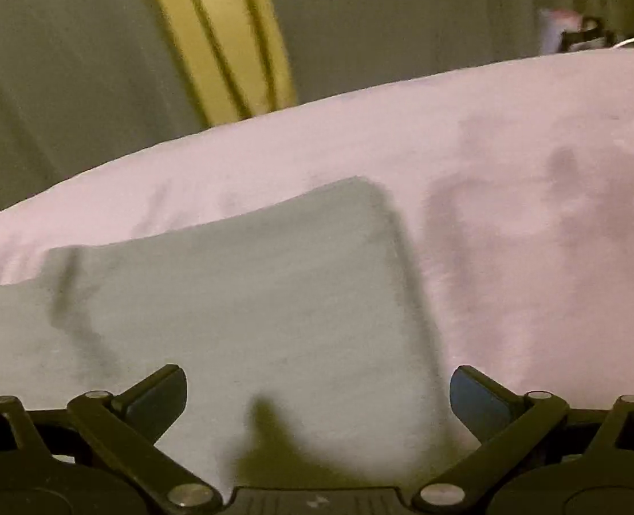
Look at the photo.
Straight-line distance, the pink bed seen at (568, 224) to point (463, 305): 8.6 cm.
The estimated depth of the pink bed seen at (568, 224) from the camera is 22.0 cm.
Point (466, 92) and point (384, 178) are 14.4 cm apart.
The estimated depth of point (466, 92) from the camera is 35.5 cm.
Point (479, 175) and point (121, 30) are 97.6 cm apart.
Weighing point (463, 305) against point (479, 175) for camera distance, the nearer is point (463, 305).
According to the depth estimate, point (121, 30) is 86.3 cm from the camera.
